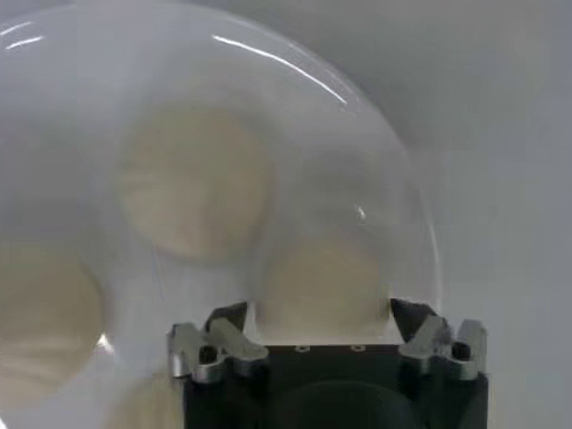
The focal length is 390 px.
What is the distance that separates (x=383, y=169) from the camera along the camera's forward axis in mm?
226

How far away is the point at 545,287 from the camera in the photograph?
0.908 ft

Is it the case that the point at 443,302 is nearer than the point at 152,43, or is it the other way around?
the point at 152,43

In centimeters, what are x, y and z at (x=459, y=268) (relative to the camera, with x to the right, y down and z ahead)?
(12.1, 3.8, 26.1)

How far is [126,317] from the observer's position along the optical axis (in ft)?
0.711

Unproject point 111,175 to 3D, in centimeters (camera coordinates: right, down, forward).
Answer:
(-9.3, -2.1, 20.9)

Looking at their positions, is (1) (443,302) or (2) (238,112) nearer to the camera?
(2) (238,112)

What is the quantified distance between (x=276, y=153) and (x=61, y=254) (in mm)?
128

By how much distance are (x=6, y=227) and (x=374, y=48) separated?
23.4cm

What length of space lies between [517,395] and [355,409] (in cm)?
22.4

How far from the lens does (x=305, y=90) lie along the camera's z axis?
216 millimetres

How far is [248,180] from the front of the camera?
22.4cm

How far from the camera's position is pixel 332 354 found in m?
0.159

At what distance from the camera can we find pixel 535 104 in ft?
0.887

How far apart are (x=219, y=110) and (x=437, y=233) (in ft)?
0.533

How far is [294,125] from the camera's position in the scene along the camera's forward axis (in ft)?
0.727

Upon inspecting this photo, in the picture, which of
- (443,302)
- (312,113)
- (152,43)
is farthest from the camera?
(443,302)

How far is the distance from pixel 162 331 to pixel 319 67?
0.173 metres

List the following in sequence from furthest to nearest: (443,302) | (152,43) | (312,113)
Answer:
1. (443,302)
2. (312,113)
3. (152,43)

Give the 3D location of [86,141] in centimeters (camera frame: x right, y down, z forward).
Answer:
(-10.4, -3.8, 20.5)

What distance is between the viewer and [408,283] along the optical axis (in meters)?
0.239

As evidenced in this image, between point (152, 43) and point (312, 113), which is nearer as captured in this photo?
point (152, 43)

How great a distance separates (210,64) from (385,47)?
0.379ft
